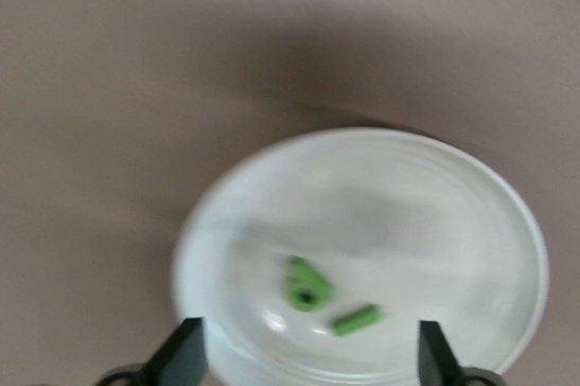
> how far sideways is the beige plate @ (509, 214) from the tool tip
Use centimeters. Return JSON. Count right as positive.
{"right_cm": 9.7}
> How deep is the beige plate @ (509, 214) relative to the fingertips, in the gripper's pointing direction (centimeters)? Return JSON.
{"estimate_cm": 4.9}
